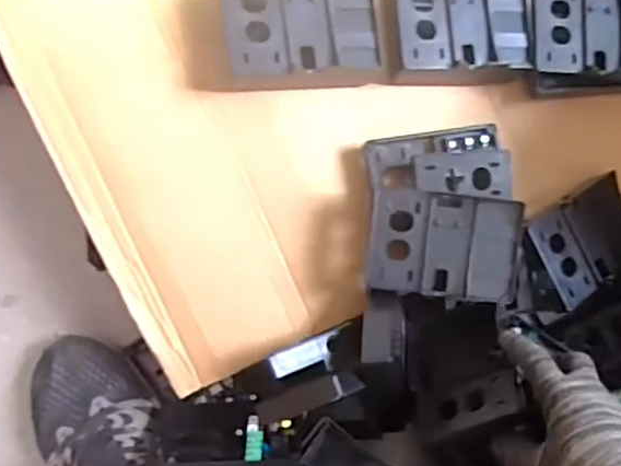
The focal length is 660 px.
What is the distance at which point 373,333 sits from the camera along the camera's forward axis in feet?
1.732

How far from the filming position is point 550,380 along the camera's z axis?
45.9 cm

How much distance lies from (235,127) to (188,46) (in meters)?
0.074

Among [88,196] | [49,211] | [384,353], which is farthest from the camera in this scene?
[49,211]

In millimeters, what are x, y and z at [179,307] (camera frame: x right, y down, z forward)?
(-109, 65, 580)

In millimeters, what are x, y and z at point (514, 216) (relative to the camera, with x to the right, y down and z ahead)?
(168, -14, 531)

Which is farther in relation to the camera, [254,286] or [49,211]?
[49,211]

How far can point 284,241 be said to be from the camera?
0.588 meters

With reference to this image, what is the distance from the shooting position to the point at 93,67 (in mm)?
568

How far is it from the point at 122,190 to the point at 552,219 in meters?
0.363

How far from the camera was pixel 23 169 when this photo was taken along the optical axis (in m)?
0.711

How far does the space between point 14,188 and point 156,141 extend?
21.6 centimetres

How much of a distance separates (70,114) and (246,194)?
14.9 centimetres

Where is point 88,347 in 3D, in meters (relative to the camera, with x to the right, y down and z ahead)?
(-0.198, 0.105, 0.623)

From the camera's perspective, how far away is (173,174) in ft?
1.881

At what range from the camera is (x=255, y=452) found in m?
0.547

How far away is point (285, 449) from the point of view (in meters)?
0.551

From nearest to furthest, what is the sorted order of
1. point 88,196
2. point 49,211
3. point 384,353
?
1. point 384,353
2. point 88,196
3. point 49,211

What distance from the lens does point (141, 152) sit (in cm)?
56.9

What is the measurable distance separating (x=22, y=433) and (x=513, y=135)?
21.22 inches

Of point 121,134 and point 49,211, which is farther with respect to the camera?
point 49,211

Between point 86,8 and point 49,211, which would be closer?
point 86,8

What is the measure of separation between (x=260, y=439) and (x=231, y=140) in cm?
25.4
